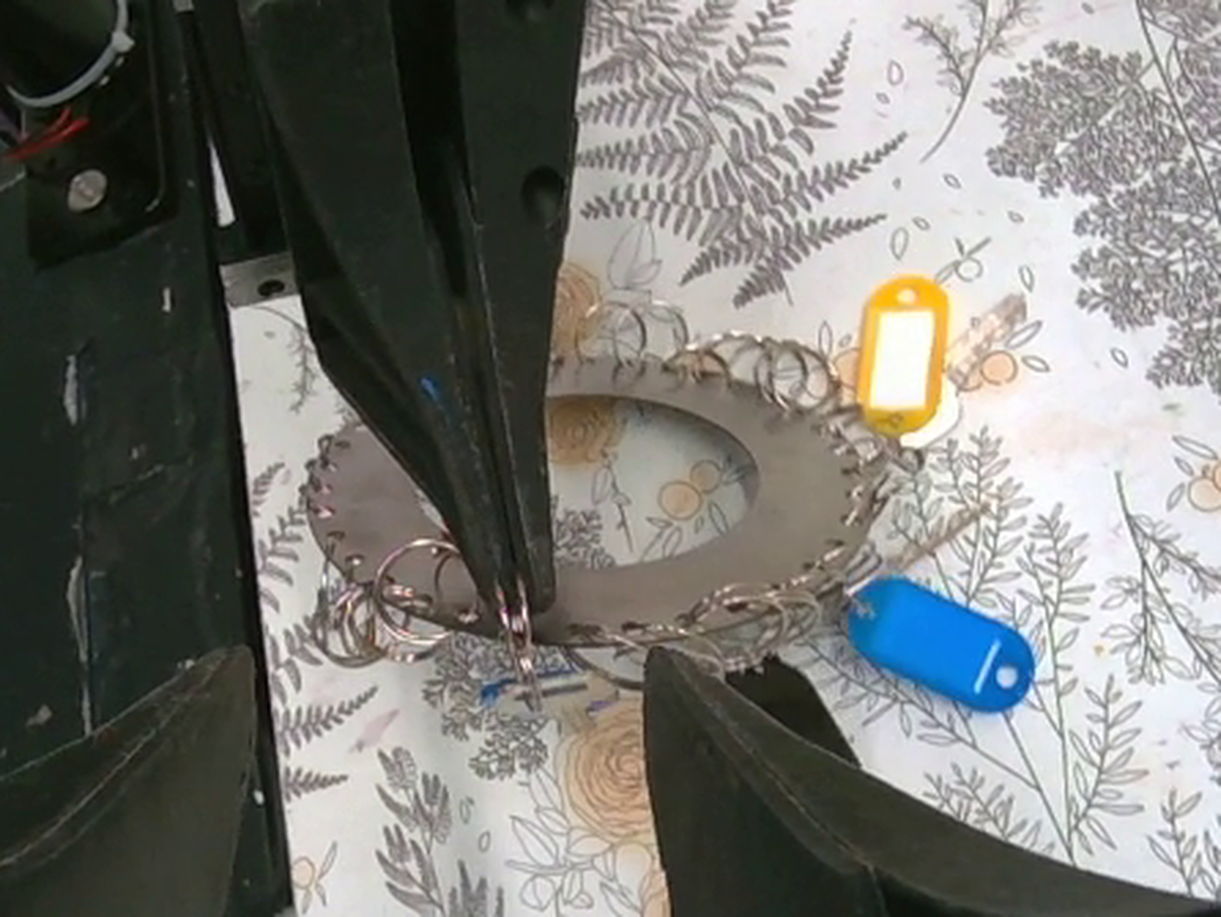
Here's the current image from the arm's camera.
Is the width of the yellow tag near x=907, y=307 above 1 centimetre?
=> Yes.
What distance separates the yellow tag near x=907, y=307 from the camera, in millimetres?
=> About 299 millimetres.
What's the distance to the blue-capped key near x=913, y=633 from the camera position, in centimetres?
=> About 26.1 centimetres.
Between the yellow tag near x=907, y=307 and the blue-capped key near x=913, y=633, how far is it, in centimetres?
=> About 9.7 centimetres.
